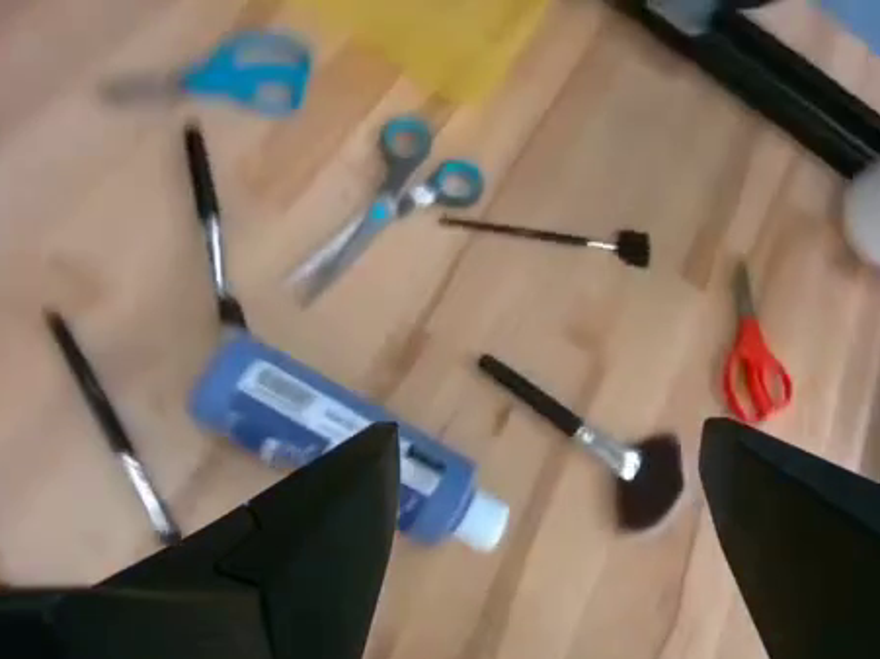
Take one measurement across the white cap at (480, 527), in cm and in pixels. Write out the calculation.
True span ≈ 2.8 cm
Opposite edges: (470, 546), (497, 499)
Span in the image = √((497 - 470)² + (546 - 499)²) = 54 px
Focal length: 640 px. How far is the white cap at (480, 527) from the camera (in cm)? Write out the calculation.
Distance = focal length · true span / span in the image = 640 · 2.8 / 54 = 33.2 cm
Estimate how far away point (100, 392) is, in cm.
30.7
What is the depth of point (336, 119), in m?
0.404
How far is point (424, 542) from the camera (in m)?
0.306
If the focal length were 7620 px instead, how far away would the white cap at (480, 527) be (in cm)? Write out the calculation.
Distance = focal length · true span / span in the image = 7620 · 2.8 / 54 = 395.1 cm
